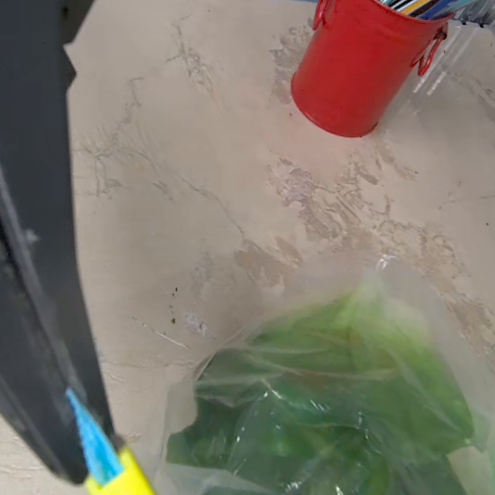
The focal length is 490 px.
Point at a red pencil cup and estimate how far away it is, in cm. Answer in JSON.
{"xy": [372, 44], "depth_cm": 38.7}
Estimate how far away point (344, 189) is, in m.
0.43
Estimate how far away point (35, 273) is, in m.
0.08
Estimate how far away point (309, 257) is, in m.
0.38
